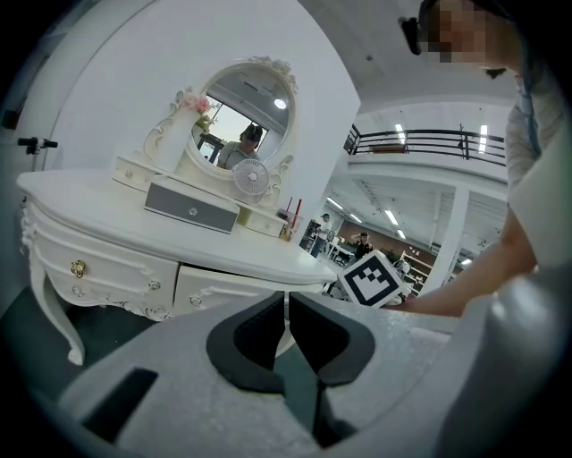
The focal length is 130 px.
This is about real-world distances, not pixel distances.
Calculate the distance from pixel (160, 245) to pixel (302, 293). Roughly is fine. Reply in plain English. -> Estimated: 10 inches.
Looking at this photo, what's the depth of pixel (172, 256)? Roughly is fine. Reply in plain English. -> 8 inches, roughly.
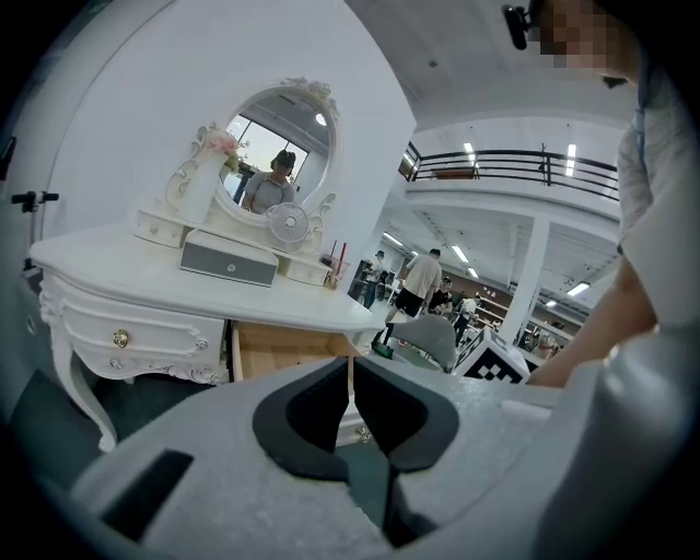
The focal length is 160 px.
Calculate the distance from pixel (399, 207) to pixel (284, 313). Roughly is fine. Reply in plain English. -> Estimated: 153 inches.
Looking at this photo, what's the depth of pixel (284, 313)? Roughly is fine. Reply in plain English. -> 14 inches, roughly.
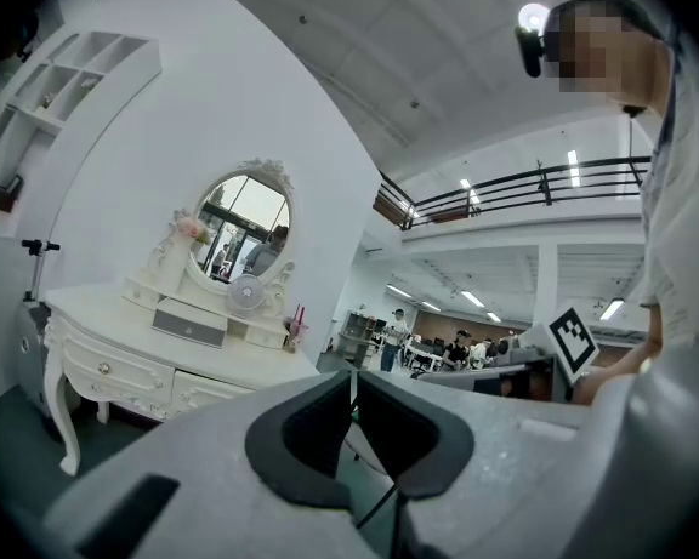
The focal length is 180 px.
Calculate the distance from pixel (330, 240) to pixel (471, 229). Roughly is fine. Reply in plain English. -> Estimated: 96 inches.
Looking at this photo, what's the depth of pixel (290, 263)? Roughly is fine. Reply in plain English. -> 36 inches, roughly.
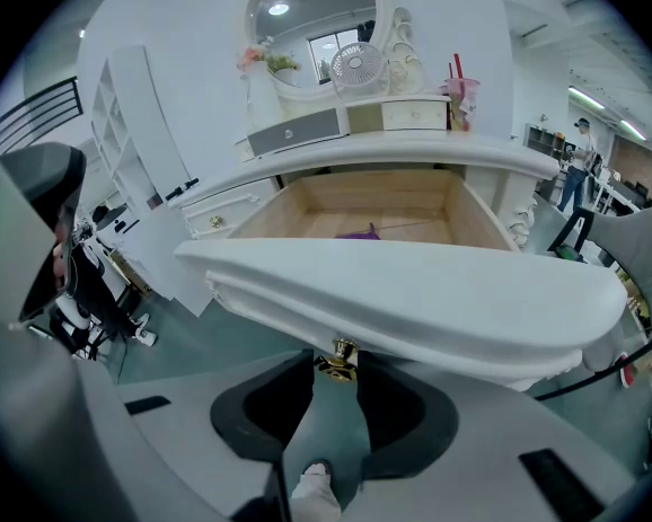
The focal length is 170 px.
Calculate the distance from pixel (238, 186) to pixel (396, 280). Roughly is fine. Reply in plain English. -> Estimated: 15 inches.
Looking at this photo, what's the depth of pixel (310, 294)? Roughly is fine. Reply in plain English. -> 4 inches, roughly.
